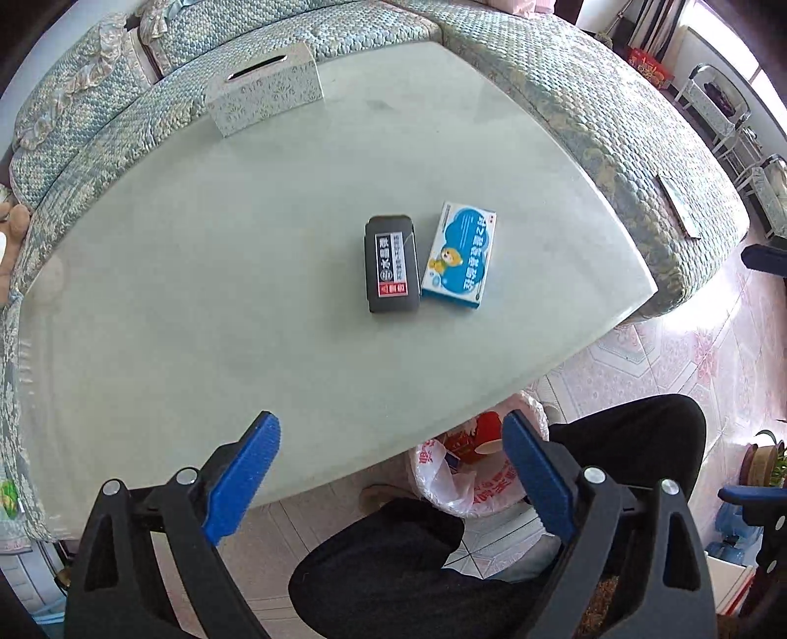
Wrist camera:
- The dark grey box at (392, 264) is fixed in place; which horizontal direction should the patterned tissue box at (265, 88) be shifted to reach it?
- Right.
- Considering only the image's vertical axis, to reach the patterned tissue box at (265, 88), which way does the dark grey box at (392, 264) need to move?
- Up.
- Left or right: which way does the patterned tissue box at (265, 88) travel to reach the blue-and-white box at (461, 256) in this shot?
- Right.
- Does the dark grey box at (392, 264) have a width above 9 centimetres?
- No.
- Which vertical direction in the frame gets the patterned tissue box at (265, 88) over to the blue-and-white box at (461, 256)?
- Down.
